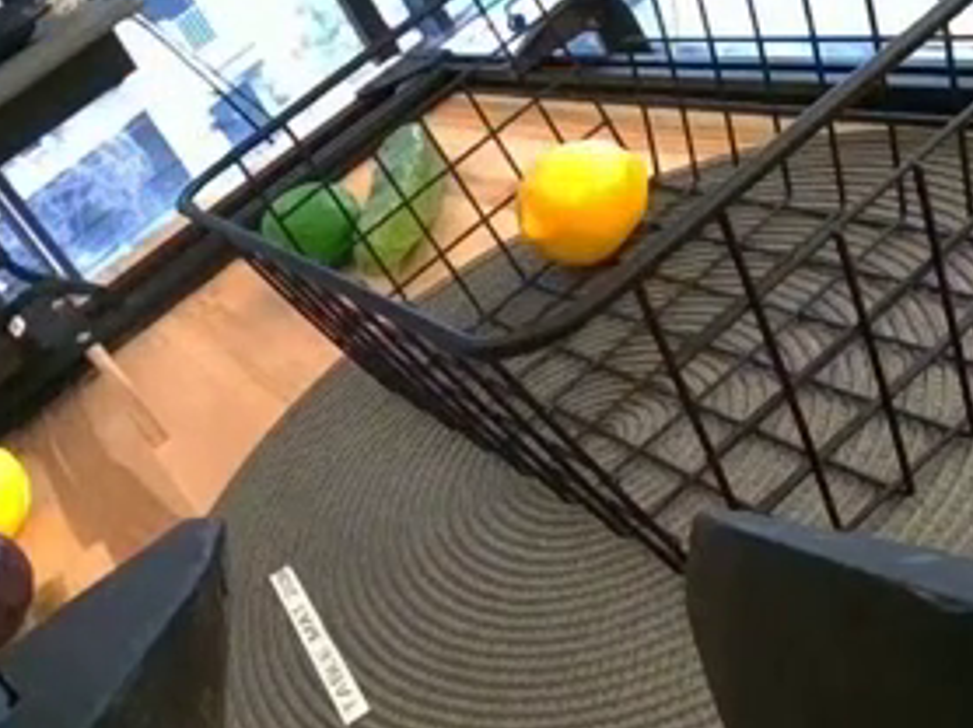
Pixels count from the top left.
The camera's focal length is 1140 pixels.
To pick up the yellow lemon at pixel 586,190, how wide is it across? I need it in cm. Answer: About 5.4 centimetres
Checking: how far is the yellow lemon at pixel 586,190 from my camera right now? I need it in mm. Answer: About 484 millimetres
